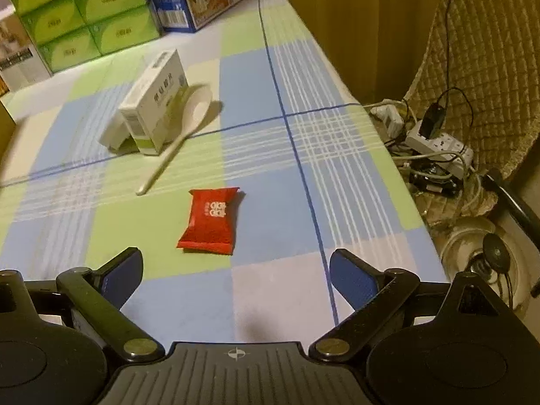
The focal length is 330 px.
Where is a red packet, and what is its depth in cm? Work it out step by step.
Pixel: (209, 231)
Edge pixels: (204, 250), (210, 189)
Apparent size = √((210 − 204)² + (250 − 189)²) = 61 px
True size ≈ 5.6 cm
Depth = focal length × true size / apparent size = 330 × 5.6 / 61 = 30.3 cm
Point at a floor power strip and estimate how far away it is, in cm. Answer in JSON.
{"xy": [445, 142], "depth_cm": 59.3}
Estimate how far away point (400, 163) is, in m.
0.642
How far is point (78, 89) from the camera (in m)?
0.546
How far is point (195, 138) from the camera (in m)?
0.385
